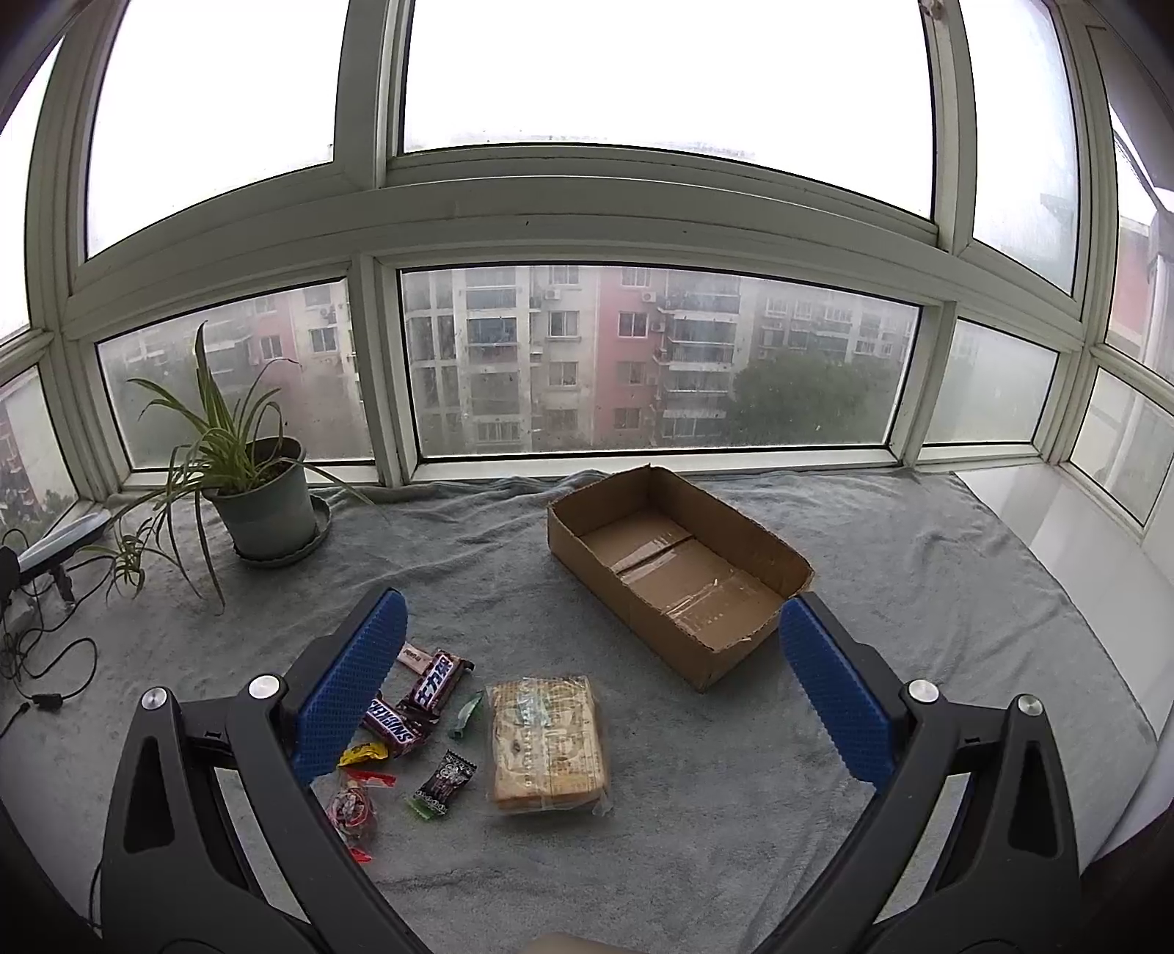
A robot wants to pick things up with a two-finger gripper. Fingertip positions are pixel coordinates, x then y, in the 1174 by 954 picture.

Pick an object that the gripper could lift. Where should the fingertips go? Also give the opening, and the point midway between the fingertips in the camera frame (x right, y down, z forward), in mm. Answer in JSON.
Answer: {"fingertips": [[488, 754], [605, 744]], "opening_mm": 90, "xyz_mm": [-32, 217, 292]}

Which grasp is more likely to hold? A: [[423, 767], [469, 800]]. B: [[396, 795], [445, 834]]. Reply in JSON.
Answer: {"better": "A", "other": "misses"}

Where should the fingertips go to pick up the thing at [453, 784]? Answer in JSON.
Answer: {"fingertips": [[423, 766], [473, 800]]}

